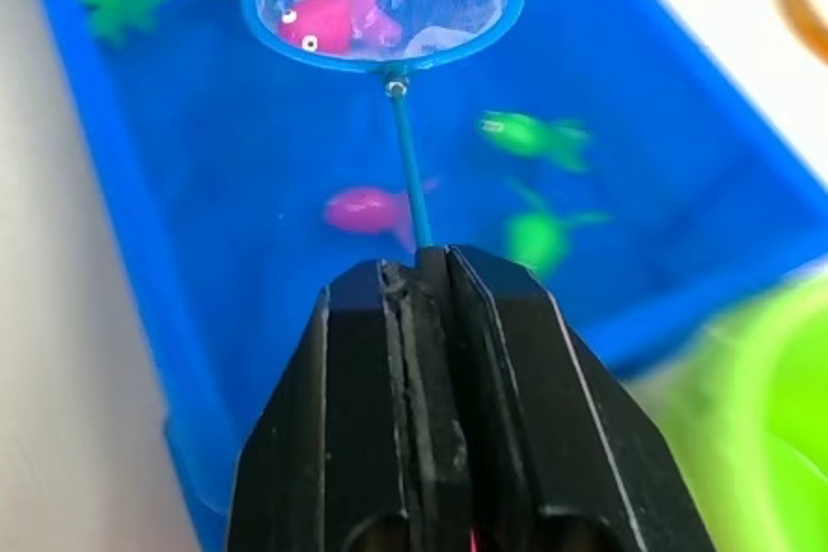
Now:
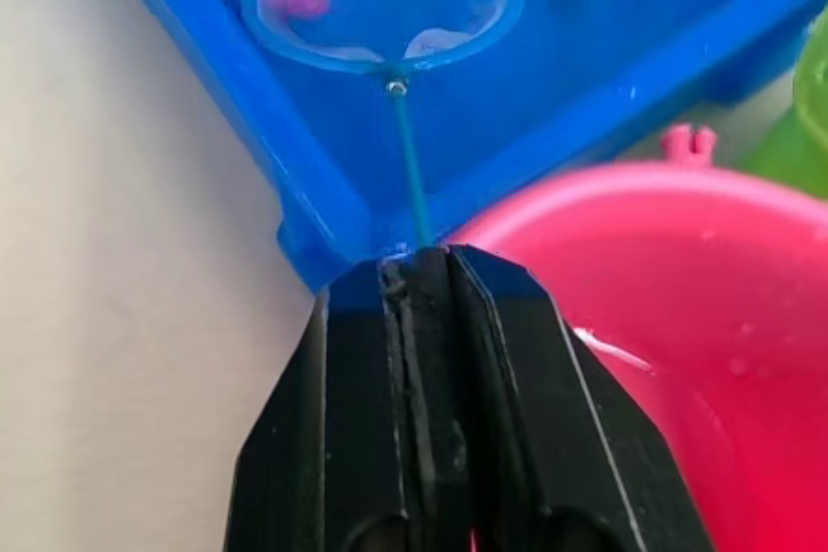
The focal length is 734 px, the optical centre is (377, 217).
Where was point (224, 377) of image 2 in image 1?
[5, 523]
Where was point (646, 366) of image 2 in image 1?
out of view
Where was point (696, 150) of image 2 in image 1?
hidden
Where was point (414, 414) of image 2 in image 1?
on the gripper
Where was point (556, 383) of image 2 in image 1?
on the gripper
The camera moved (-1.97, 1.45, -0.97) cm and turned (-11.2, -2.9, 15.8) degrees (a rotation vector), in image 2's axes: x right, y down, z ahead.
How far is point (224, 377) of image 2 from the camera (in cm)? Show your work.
In image 1: (5, 523)
Lens distortion: small
With the camera's turn undone = (5, 523) rotated by (11.2, 2.9, -15.8) degrees = (143, 438)
Disparity in x = 143 - 224 = -81 px
Pixels from centre = 143 - 377 = -234 px
Depth = (focal length * move right - pixels from centre * move ahead) / disparity = (734 * (-1.97) - (-234) * (-0.97)) / (-81) = (-1445.98 - 226.98) / (-81) = -1672.96 / (-81) = 20.7 cm
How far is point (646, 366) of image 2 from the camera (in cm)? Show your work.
In image 1: out of view, so can't triangulate
Depth by eye ≈ 18.5 cm
